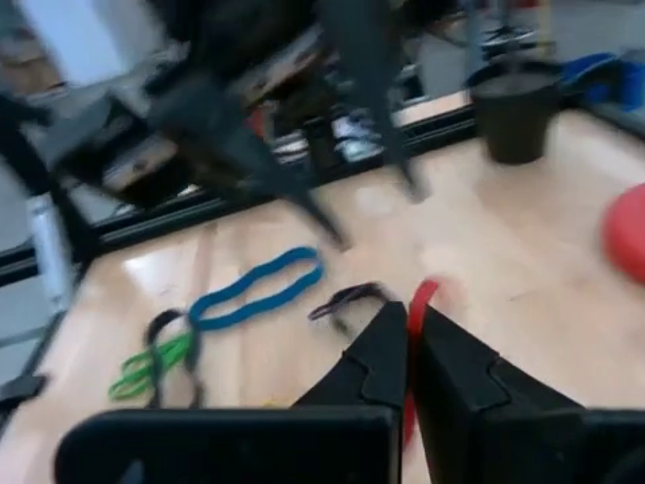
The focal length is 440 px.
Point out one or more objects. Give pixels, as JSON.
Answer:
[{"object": "orange-red rubber band", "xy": [423, 299]}, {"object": "blue band", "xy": [255, 288]}, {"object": "green band", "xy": [175, 351]}]

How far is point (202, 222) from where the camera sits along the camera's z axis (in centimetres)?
62.8

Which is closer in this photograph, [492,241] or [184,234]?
[492,241]

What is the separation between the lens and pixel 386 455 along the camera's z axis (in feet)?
0.115

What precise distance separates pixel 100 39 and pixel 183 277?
4919mm

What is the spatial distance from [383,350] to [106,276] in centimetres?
58.8

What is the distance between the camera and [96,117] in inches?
6.56

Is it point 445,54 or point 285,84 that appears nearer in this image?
point 285,84

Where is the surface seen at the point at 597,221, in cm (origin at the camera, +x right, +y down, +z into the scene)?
(26.7, -2.0, 39.7)

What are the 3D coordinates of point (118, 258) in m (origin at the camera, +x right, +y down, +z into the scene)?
(-0.274, 0.023, 0.616)

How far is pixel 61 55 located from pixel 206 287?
508.6cm

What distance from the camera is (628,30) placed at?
8.812 ft

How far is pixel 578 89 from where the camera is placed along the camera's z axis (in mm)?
570

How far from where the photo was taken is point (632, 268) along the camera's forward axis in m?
0.329

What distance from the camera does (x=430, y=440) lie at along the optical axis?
81 millimetres

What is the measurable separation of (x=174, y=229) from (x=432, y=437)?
0.598 m

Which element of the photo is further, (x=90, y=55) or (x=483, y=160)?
(x=90, y=55)

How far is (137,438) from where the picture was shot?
3.7 centimetres
